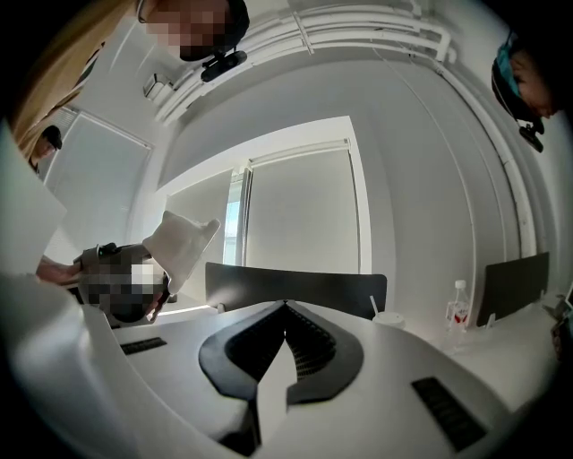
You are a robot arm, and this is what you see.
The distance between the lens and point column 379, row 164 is 18.4 in.
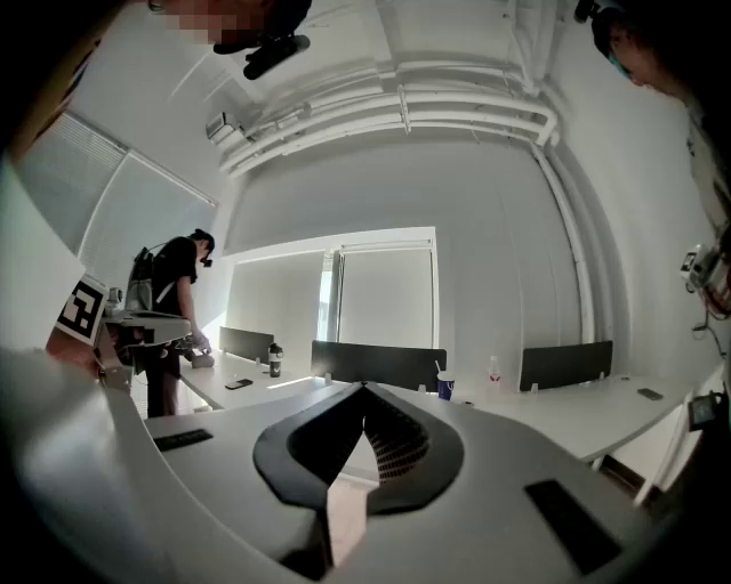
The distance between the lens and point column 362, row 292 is 51.3 in.
